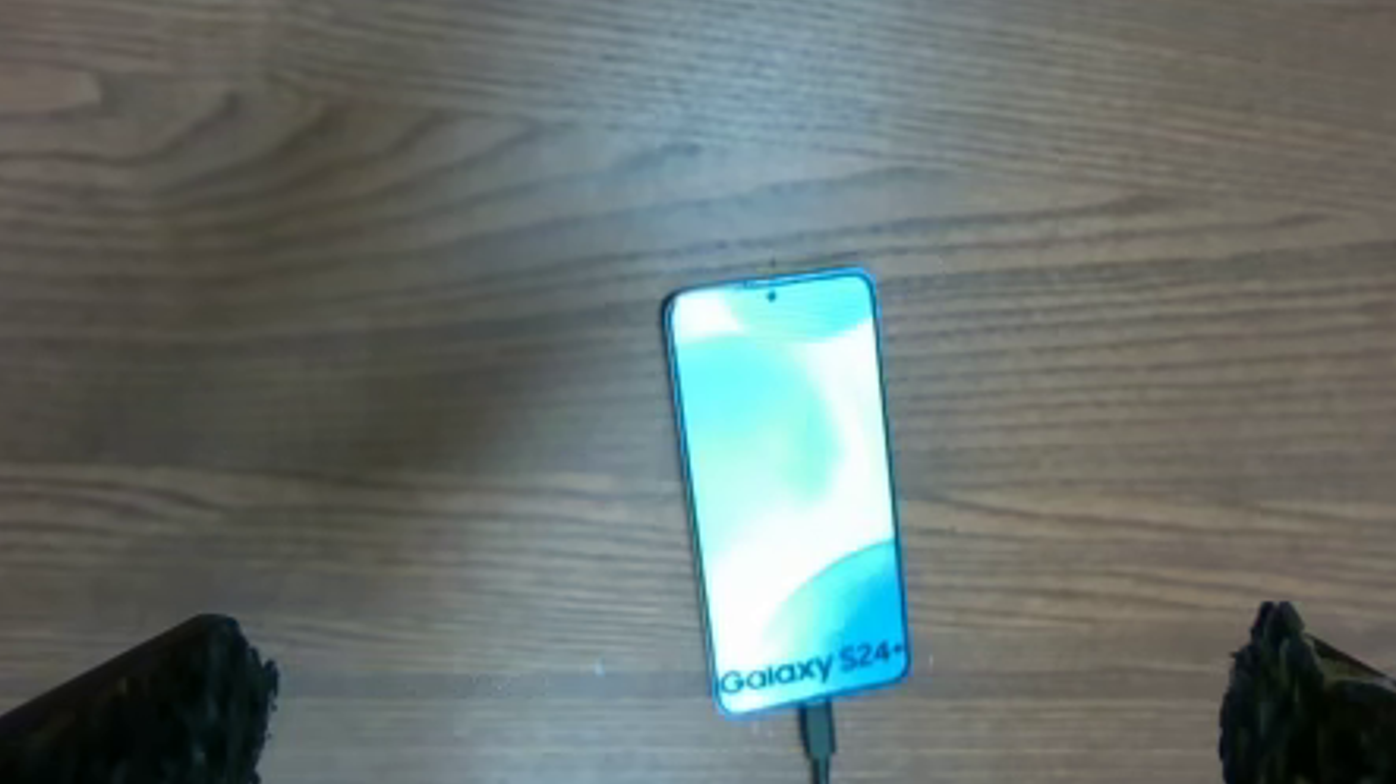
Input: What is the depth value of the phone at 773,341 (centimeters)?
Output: 36.1 cm.
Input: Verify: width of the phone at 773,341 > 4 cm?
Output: Yes.
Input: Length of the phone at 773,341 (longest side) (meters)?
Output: 0.159 m.
